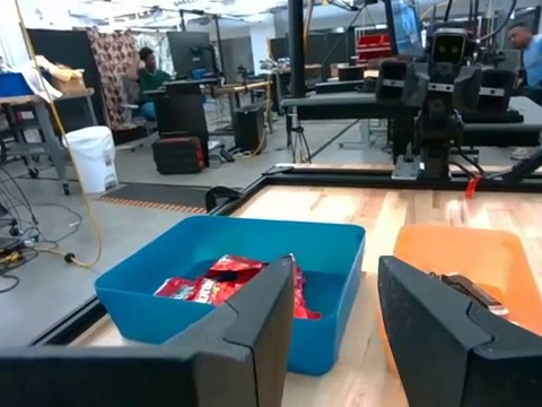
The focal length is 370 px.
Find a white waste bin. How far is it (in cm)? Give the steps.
Pixel: (90, 141)
Opposite edges: (85, 127), (102, 191)
Size in pixels = sqrt((102 - 85)^2 + (191 - 127)^2) = 66 px
True size: about 68.4 cm
Depth = focal length * true size / size in pixels = 370 * 68.4 / 66 = 383.5 cm
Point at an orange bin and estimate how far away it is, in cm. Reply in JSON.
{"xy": [479, 253], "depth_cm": 42.0}
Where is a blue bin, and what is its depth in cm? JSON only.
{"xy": [150, 317], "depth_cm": 35.1}
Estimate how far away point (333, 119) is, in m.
1.159
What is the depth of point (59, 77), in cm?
367.4
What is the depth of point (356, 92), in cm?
123.9
